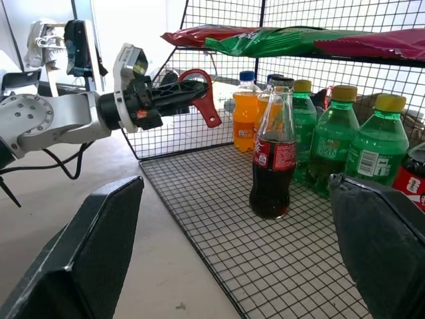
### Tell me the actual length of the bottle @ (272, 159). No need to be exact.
Around 0.18 metres

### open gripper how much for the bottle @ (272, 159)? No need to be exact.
Around 0.05 metres

